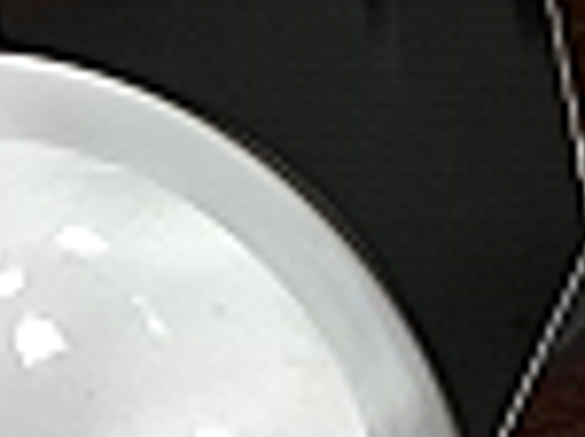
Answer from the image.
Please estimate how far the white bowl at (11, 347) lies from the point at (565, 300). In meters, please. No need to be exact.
approximately 0.28 meters

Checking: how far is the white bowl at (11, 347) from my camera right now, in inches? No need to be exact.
approximately 7 inches

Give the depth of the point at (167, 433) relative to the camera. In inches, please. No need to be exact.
approximately 6 inches

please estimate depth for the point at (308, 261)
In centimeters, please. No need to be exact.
approximately 14 centimeters

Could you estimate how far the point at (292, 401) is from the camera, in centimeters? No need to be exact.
approximately 16 centimeters

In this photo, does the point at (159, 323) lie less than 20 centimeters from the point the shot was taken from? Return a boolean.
true

